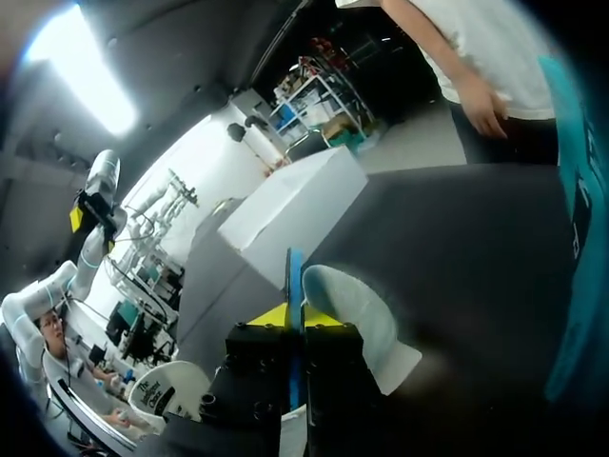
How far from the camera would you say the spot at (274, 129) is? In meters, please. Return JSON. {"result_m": 4.5}
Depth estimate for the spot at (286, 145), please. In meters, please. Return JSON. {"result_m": 4.7}
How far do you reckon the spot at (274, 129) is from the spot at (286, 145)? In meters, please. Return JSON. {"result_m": 0.5}
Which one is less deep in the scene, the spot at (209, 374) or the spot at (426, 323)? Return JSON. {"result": "spot at (426, 323)"}
